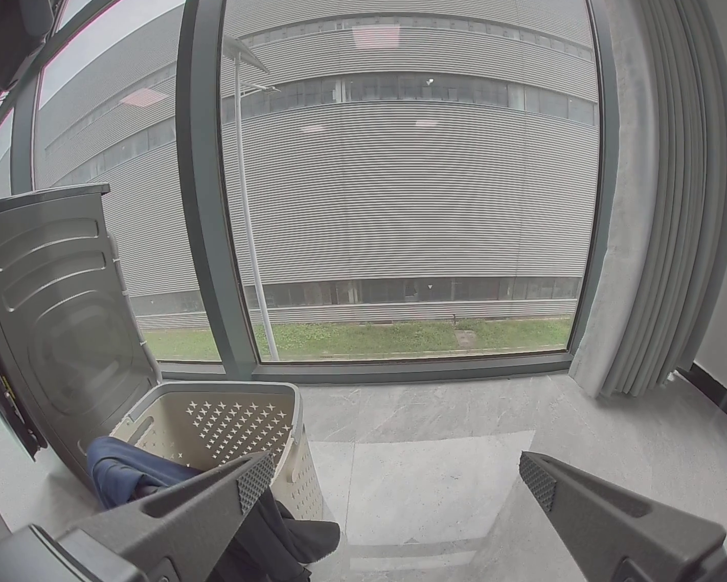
Query: Give me the range from the camera to the surface at column 612, row 446. No need to be exact. Reply in plain English.
Result: The distance between the lens and the surface at column 612, row 446 is 0.53m.
Query: Checking: how far is the surface at column 310, row 429 from my camera right now? No need to be exact. Reply in plain English.
Result: The z-distance from the camera to the surface at column 310, row 429 is 0.81m.
Query: Would you say the basket at column 215, row 424 is behind the surface at column 394, row 442, depth-wise, from the camera's view?
Result: No.
Query: What's the distance to the surface at column 513, row 441 from the camera position? No need to be exact. Reply in plain English.
Result: Relative to the camera, the surface at column 513, row 441 sits at a depth of 0.66m.
Query: What's the depth to the surface at column 467, row 143? No need to be exact. Reply in plain English.
Result: The camera sees the surface at column 467, row 143 at a depth of 0.81m.
Query: camera distance: the surface at column 348, row 297 less than the surface at column 369, row 493?
Result: No.
Query: Estimate the real-world distance between the basket at column 215, row 424 and the surface at column 394, row 442. No need to be exact. Reply in plain English.
Result: Straight-line distance, the basket at column 215, row 424 to the surface at column 394, row 442: 0.51m.
